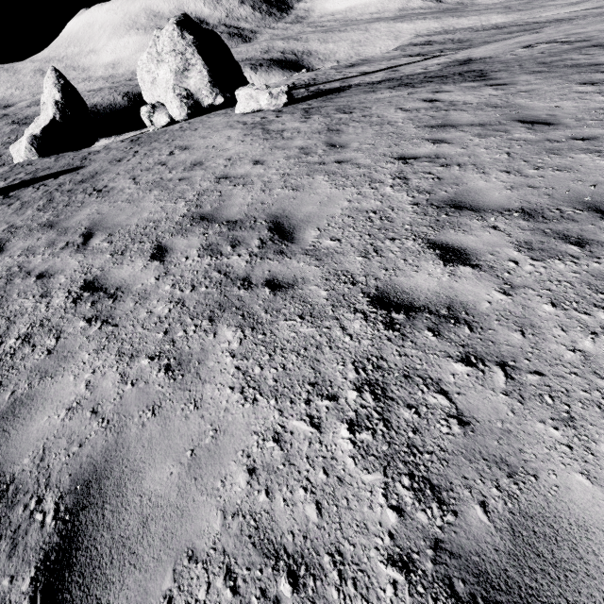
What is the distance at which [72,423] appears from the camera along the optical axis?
8.61 ft

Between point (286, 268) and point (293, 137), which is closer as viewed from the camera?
point (286, 268)

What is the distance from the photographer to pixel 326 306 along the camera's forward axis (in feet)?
10.3

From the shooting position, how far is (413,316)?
283 centimetres

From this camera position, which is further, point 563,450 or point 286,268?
point 286,268

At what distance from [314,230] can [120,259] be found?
3142 millimetres

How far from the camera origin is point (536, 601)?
1.42 meters

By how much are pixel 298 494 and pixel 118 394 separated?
1.91 meters

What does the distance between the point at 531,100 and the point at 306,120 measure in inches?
255

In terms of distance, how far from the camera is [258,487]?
78.4 inches

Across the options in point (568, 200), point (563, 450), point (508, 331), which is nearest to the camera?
point (563, 450)

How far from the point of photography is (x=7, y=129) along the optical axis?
3145 inches

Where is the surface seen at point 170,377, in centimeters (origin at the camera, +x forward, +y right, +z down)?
(280, -122, 71)

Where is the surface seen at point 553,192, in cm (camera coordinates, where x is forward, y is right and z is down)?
(397, 331, -143)

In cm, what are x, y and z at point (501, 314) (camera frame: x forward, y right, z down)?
(267, 176, 11)

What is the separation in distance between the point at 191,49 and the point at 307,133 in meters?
17.8

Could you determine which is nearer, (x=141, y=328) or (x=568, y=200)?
(x=141, y=328)

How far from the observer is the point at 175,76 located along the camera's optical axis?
2027cm

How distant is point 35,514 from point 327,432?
2121 millimetres

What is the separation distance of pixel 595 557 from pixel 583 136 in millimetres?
6436

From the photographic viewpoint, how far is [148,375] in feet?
9.43

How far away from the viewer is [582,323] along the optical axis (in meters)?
2.47

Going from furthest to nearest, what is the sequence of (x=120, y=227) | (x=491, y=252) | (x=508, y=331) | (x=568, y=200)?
1. (x=120, y=227)
2. (x=568, y=200)
3. (x=491, y=252)
4. (x=508, y=331)
